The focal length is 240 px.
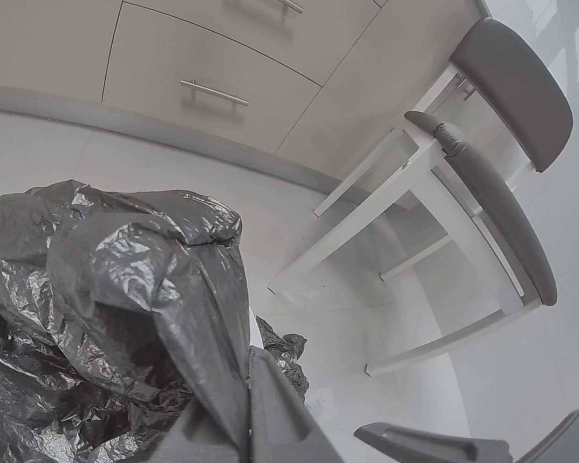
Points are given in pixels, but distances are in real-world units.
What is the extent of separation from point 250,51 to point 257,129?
0.196 metres

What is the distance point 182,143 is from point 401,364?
0.786 meters

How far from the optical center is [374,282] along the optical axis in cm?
82.0

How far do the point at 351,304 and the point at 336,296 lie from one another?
0.198ft

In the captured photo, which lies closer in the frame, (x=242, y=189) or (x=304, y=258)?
(x=304, y=258)

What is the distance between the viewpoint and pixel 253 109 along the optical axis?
525mm

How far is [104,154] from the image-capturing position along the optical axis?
44.7 centimetres

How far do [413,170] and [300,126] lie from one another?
1.233 ft

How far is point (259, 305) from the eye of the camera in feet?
1.616

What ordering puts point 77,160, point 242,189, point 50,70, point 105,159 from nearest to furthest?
1. point 50,70
2. point 77,160
3. point 105,159
4. point 242,189

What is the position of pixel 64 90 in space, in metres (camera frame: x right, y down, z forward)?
(-0.453, -0.299, 0.316)

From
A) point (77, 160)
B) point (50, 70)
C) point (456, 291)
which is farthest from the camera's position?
point (456, 291)

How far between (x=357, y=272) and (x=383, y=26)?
0.681 metres

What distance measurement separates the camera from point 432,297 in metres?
1.006

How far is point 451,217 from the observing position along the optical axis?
1.050 ft

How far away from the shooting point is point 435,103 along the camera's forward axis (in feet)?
2.103

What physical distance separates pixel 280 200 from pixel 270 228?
0.447 feet

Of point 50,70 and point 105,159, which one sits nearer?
point 50,70

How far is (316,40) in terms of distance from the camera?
423 mm

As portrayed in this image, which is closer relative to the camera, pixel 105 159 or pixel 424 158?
pixel 424 158

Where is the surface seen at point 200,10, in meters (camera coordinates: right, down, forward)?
(-0.139, -0.396, 0.311)

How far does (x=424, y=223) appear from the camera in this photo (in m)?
1.086

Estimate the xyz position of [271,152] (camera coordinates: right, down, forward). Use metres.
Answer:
(-0.045, -0.220, 0.651)
